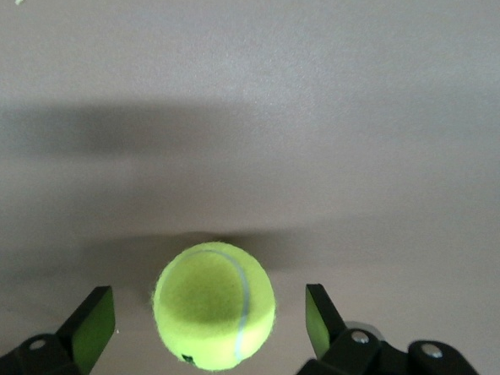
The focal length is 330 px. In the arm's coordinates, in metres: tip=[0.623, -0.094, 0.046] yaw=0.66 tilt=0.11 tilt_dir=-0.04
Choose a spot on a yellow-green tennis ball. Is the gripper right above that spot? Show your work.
Yellow-green tennis ball: pixel (214, 296)
Spot straight below the gripper: (210, 292)
Gap right in the image ≈ 0.002 m
Gap up in the image ≈ -0.001 m
Image right, in the arm's axes = (cos(yaw), sin(yaw)) = (cos(0.66), sin(0.66)) = (0.790, 0.613)
Image up, in the arm's axes = (-sin(yaw), cos(yaw)) = (-0.613, 0.790)
Move = gap right × image right + gap up × image up = 0.002 × (0.790, 0.613) + (-0.001) × (-0.613, 0.790) = (0.002, 0.000) m
Goal = tip + move = (0.623, -0.094) + (0.002, 0.000) = (0.625, -0.094) m
Length of the move = √(0.002² + 0.000²) = 0.002 m
Lined up (within 0.02 m)? 0.002 < 0.02, so yes
